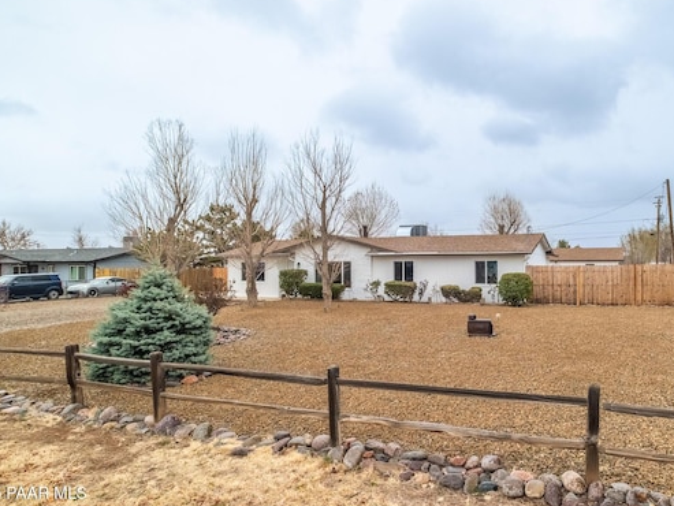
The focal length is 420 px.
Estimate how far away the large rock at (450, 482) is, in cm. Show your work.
Opposite edges: (438, 479), (464, 483)
Actual size: about 22.5 cm
Size in the image = sqrt((464 - 438)^2 + (483 - 479)^2) = 26 px
Distance from the camera = focal length * actual size / size in the image = 420 * 22.5 / 26 = 363.5 cm
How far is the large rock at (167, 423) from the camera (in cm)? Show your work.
Opposite edges: (154, 424), (181, 424)
Actual size: about 33.1 cm
Size in the image = 181 - 154 = 27 px
Distance from the camera = focal length * actual size / size in the image = 420 * 33.1 / 27 = 514.9 cm
